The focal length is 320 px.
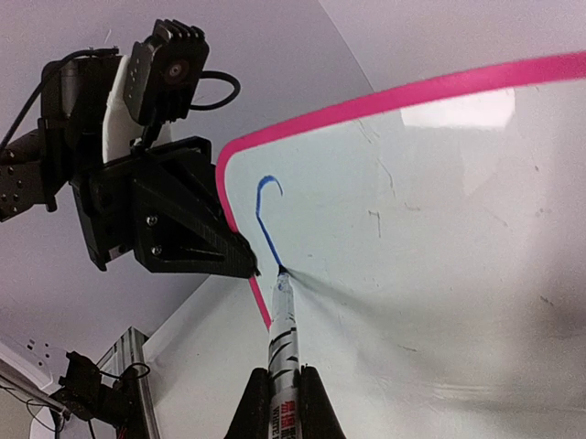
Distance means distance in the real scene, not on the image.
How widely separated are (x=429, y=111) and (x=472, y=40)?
0.48m

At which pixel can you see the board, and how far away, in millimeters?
(439,210), 79 millimeters

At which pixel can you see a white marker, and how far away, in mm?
(281, 334), 103 mm

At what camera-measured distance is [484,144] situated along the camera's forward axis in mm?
64

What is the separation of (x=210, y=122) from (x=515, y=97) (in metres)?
0.56

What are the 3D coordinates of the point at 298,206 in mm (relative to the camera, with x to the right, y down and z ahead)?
(4, -5, 120)

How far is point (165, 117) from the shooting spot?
16.0 cm

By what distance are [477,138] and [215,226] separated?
125 mm

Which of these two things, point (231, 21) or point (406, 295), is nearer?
point (406, 295)

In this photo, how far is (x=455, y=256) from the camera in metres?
0.08

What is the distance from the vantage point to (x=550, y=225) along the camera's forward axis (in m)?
0.06

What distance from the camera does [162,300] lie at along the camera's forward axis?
59.8 cm

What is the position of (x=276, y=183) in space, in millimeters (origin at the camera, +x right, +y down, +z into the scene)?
(-4, -15, 123)

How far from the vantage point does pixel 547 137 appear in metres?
0.05

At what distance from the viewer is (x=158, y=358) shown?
0.52 meters

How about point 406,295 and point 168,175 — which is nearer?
point 406,295

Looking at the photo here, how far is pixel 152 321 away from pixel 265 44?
2.006 feet

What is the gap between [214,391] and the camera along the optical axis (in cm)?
39.5

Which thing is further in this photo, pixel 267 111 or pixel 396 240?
pixel 267 111
